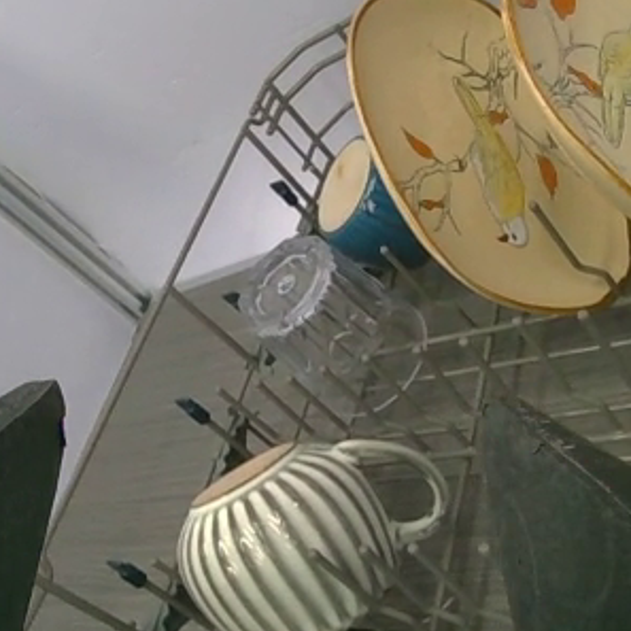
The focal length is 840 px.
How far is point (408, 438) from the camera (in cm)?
50.5
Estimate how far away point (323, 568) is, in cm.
35.2
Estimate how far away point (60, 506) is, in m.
0.734
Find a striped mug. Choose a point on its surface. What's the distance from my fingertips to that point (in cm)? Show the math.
Where the fingertips would meet: pixel (265, 418), depth ≈ 14.9 cm
Striped mug: pixel (290, 551), depth ≈ 35.6 cm
Forward = object depth - fingertip depth = 35.6 - 14.9 = 20.7 cm
Right of the fingertips ≈ 0.6 cm
Down from the fingertips ≈ 8.2 cm
Distance = sqrt(forward^2 + right^2 + down^2) = sqrt(20.7^2 + 0.6^2 + 8.2^2) = 22.3 cm
